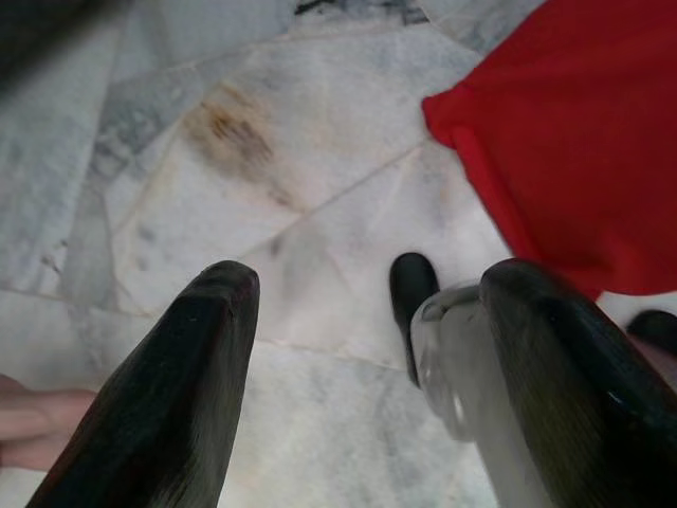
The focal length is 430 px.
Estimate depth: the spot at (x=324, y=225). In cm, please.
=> Maybe 65.6 centimetres.
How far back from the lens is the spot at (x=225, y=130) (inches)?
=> 27.0 inches or so.
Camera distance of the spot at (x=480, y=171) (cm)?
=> The depth is 59.9 centimetres.
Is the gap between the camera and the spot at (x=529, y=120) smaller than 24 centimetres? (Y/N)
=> N
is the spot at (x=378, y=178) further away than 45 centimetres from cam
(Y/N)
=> Y
